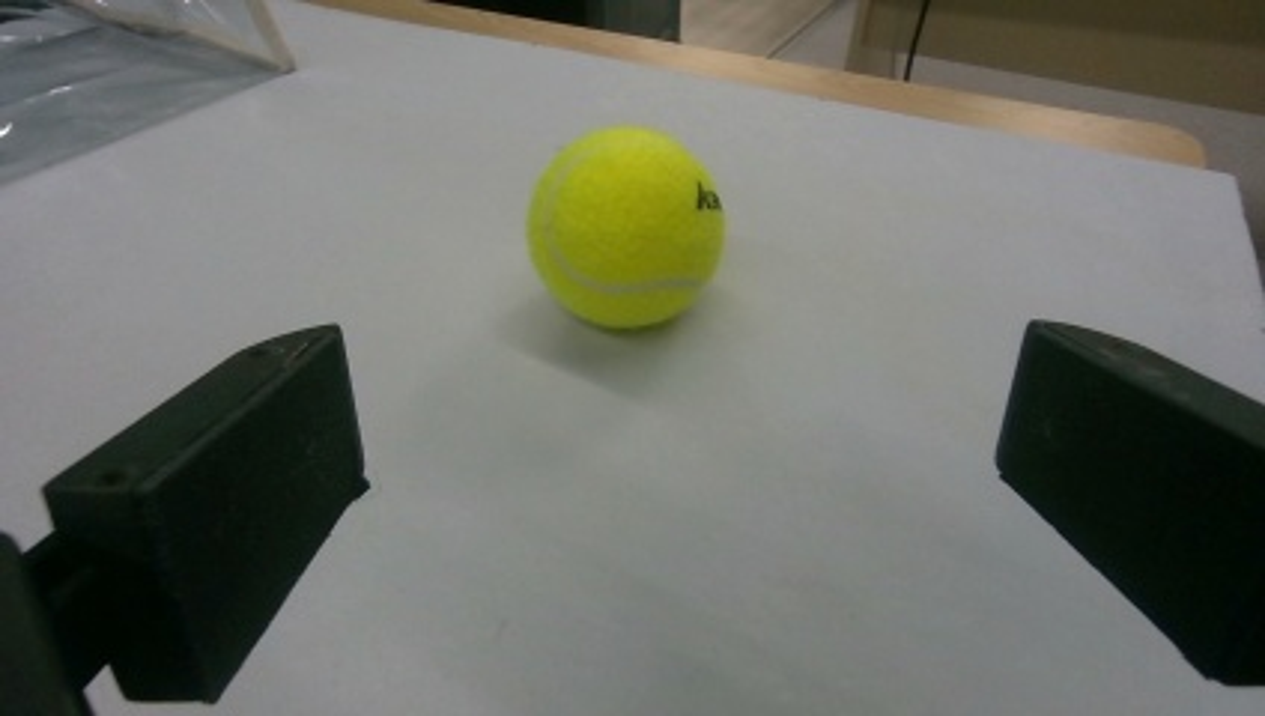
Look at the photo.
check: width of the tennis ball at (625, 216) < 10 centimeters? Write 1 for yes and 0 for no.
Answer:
1
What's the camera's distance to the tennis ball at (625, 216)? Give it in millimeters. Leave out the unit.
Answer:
191
